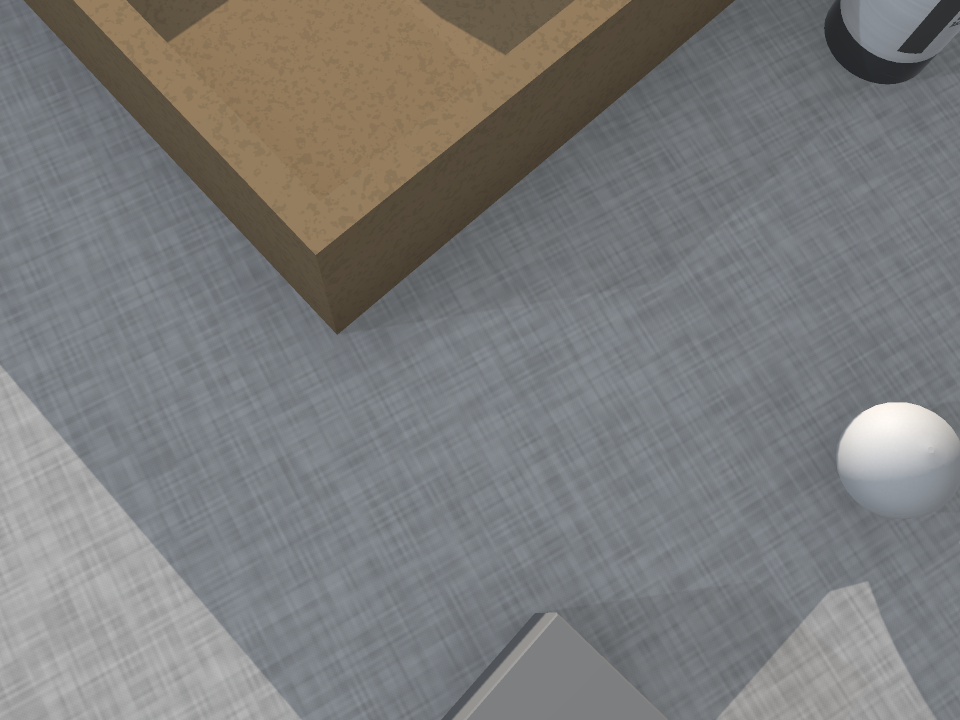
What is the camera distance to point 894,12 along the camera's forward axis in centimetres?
33.4

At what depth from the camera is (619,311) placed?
33.3cm

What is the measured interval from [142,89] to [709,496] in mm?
235

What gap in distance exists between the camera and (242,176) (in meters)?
0.26

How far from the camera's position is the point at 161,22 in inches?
13.75

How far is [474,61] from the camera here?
1.164ft

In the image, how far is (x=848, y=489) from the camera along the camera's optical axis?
30.4 centimetres

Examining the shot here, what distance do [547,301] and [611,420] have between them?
0.165 feet

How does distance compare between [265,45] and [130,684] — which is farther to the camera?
[265,45]

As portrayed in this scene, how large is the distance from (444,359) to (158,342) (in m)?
0.10

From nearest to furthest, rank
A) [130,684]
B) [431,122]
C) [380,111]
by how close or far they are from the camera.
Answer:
[431,122] → [130,684] → [380,111]

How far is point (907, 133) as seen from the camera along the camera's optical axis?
36.4 cm

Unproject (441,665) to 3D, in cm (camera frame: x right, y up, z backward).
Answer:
(-1.3, -10.1, -29.4)

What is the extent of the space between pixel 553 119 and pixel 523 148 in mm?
15

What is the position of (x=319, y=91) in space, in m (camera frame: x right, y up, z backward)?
(-0.063, 0.105, -0.346)

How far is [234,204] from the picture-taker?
0.30m

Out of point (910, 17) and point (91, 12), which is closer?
point (91, 12)

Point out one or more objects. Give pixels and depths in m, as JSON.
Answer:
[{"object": "ball", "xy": [899, 460], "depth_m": 0.286}]
